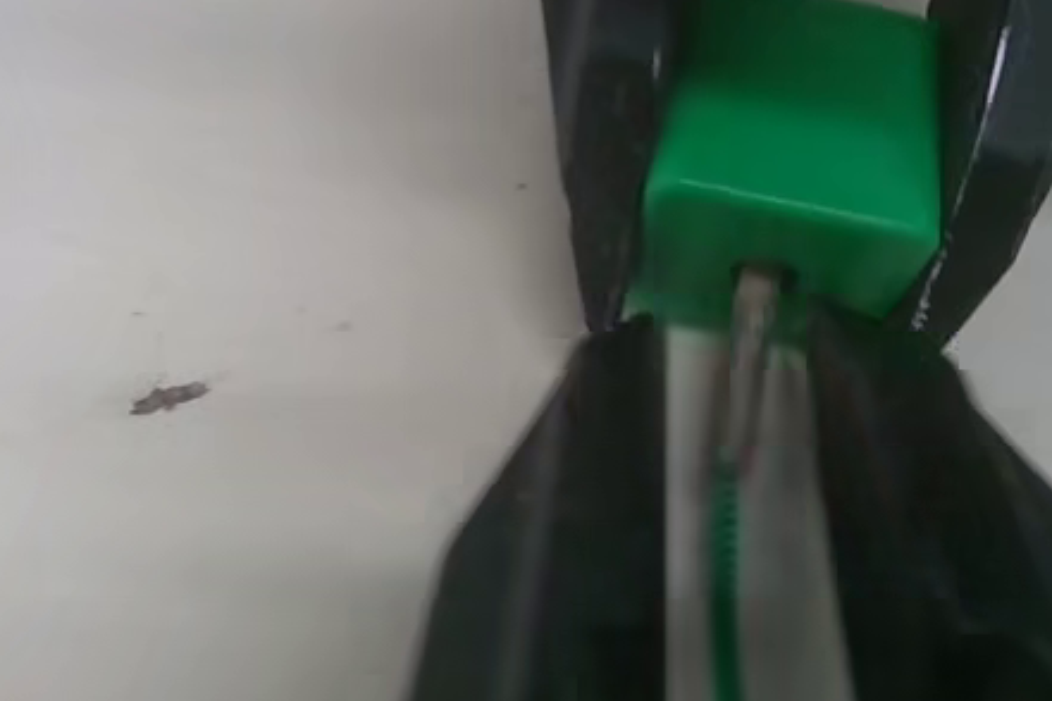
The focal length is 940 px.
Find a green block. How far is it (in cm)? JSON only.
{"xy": [800, 146], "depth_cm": 9.2}
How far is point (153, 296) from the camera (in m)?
0.110
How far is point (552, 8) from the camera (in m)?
0.094
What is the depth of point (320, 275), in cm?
11.2
